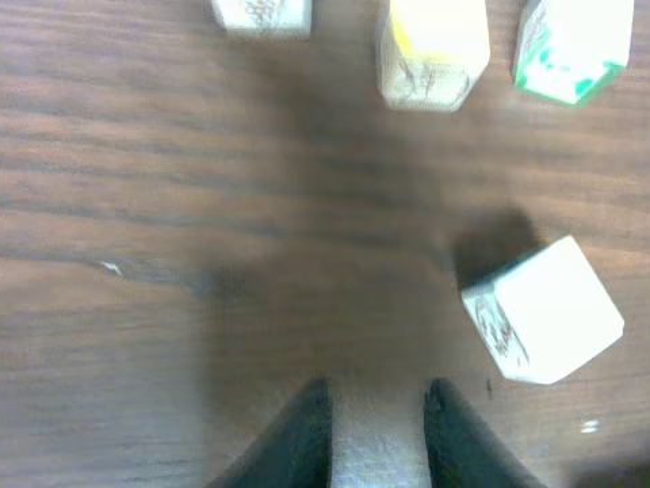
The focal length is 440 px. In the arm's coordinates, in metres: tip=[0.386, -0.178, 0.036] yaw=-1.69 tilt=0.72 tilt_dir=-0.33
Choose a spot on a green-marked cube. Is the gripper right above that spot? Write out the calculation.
Green-marked cube: pixel (574, 31)
Where the gripper would land: (347, 386)
Gap right in the picture ≈ 0.073 m
Gap up in the picture ≈ 0.121 m
Picture right, in the arm's axes = (cos(yaw), sin(yaw)) = (cos(-1.69), sin(-1.69)) = (-0.119, -0.993)
Picture up, in the arm's axes = (-sin(yaw), cos(yaw)) = (0.993, -0.119)
Move = gap right * picture right + gap up * picture up = 0.073 * (-0.119, -0.993) + 0.121 * (0.993, -0.119) = (0.111, -0.087) m
Goal = tip + move = (0.386, -0.178) + (0.111, -0.087) = (0.497, -0.265) m
Distance to move = sqrt(0.111^2 + (-0.087)^2) = 0.141 m
Lined up (within 0.02 m)? 0.141 >= 0.02, so no
